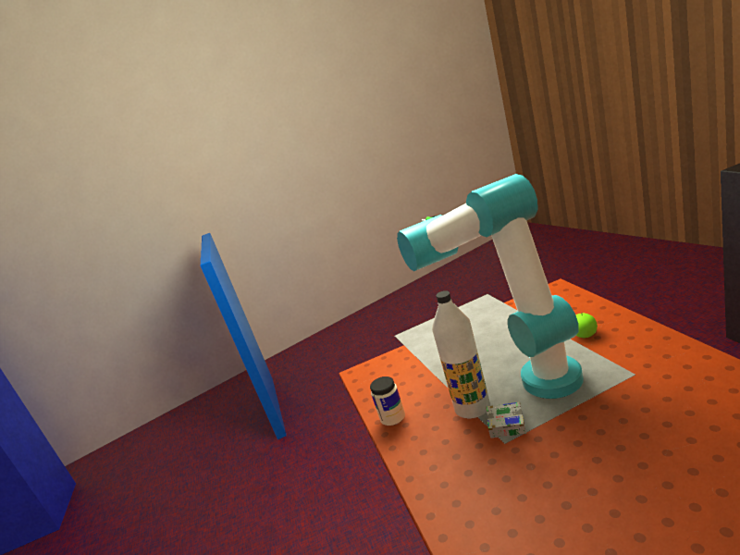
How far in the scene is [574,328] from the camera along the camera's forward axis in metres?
1.16

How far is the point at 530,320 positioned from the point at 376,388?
0.40 meters

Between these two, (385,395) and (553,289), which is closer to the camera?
(385,395)

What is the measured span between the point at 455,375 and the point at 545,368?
0.21 metres

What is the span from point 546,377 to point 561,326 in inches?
5.46

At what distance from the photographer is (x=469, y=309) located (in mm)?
1696

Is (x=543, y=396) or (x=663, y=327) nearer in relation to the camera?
(x=543, y=396)

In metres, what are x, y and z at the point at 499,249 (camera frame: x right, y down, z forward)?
(0.290, -0.063, 1.154)

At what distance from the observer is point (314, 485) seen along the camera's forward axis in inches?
94.32

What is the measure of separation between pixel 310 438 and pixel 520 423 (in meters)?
1.82

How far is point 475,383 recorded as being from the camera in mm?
1177

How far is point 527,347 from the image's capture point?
1169 millimetres

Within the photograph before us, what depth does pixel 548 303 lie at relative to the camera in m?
1.15

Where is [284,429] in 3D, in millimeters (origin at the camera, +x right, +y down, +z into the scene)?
(-469, 835, 2812)

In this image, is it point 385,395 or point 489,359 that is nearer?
point 385,395

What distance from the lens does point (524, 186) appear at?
3.655 ft

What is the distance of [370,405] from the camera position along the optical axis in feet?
4.50
